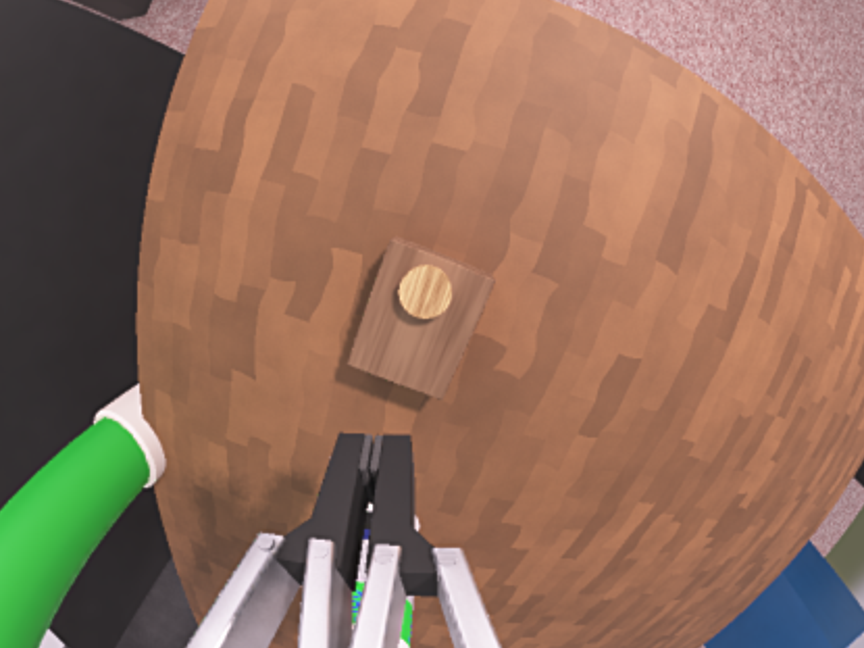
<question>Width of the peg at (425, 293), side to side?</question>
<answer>27 millimeters</answer>
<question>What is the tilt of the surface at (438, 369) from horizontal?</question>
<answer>0 degrees</answer>
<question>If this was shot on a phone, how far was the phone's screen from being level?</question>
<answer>17 degrees</answer>
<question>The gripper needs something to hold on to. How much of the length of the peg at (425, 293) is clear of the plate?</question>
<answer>8 millimeters</answer>
